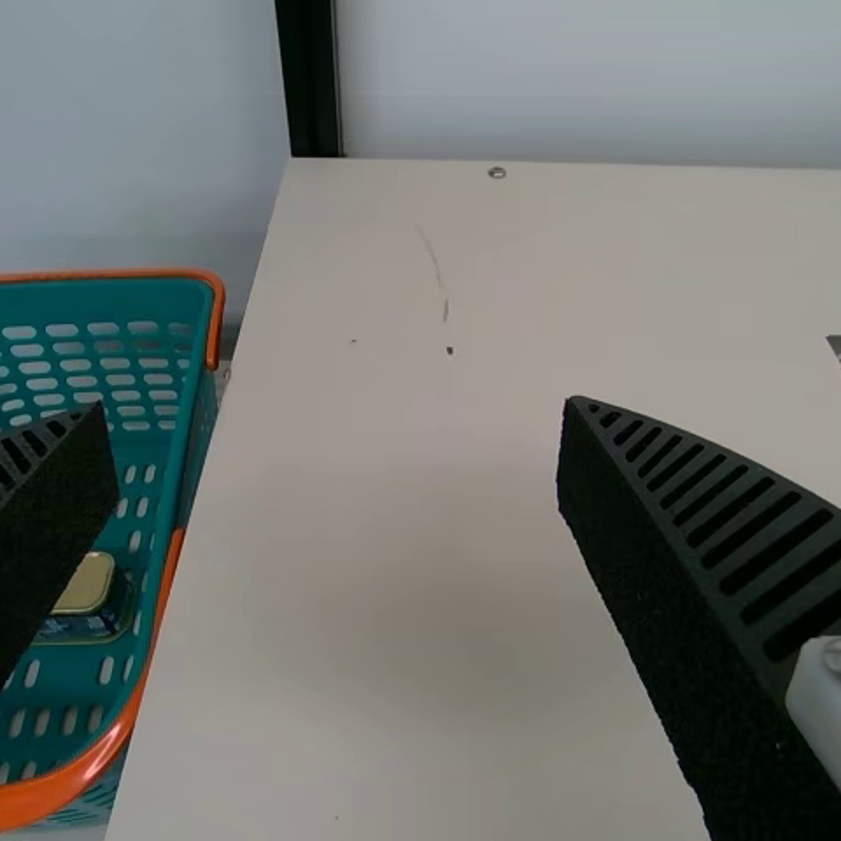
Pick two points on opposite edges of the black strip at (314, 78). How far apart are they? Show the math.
Actual size ≈ 4.0 cm
Edge pixels: (285, 80), (337, 77)
Apparent size = sqrt((337 - 285)^2 + (80 - 77)^2) = 52 px
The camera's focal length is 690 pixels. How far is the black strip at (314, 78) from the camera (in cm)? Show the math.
Depth = focal length * actual size / apparent size = 690 * 4.0 / 52 = 53.1 cm
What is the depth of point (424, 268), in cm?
46.6
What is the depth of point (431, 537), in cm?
33.0
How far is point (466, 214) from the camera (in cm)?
50.9
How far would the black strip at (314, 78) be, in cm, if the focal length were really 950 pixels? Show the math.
Depth = focal length * actual size / apparent size = 950 * 4.0 / 52 = 73.1 cm
